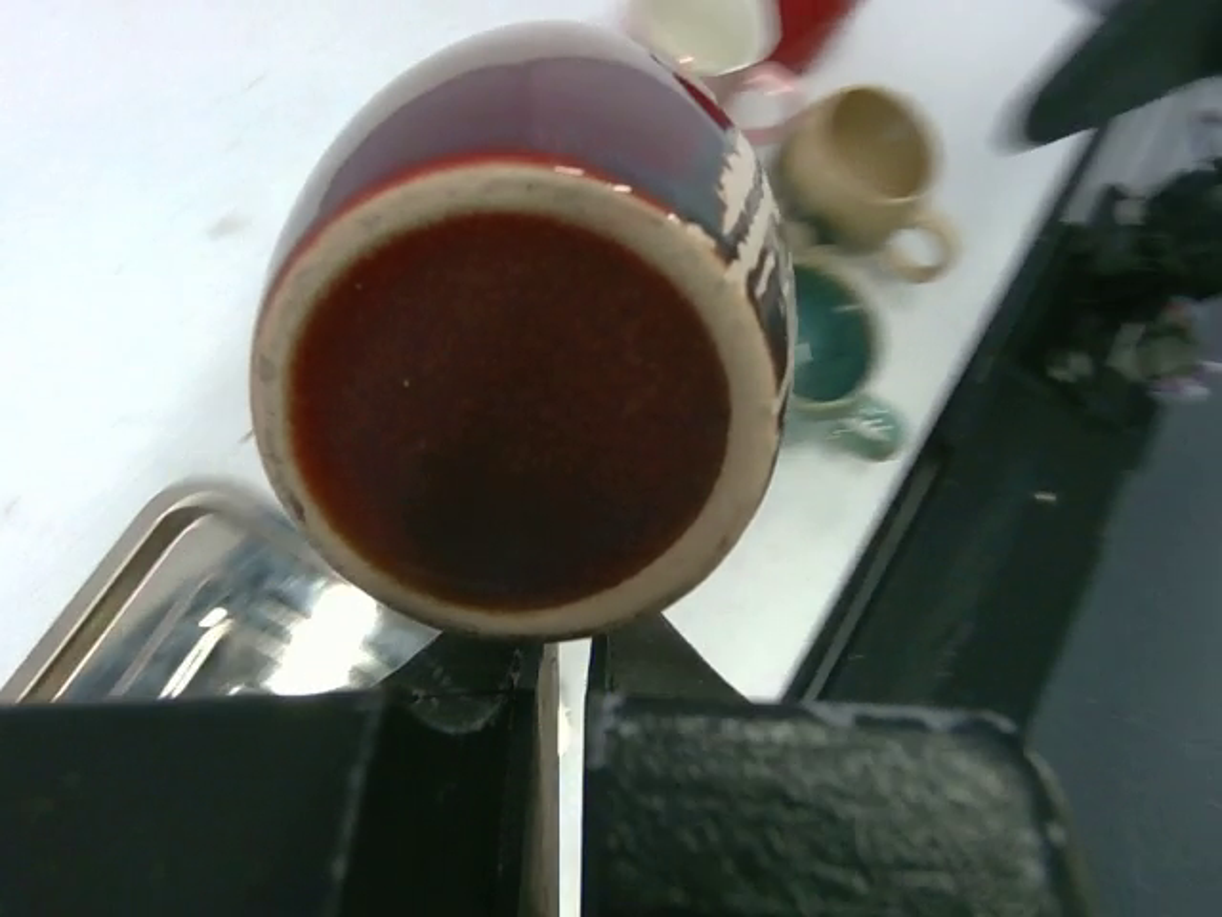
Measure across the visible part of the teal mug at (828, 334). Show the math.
True size ≈ 12.5 cm
Edge pixels: (810, 252), (855, 453)
Size in the image = √((855 − 810)² + (453 − 252)²) = 206 px
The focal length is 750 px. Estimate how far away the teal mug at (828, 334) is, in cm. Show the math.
Depth = focal length × true size ÷ size in the image = 750 × 12.5 ÷ 206 = 45.5 cm
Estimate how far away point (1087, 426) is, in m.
0.553
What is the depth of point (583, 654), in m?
0.087
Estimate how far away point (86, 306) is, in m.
0.420
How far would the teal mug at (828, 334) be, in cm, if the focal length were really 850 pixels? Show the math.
Depth = focal length × true size ÷ size in the image = 850 × 12.5 ÷ 206 = 51.6 cm
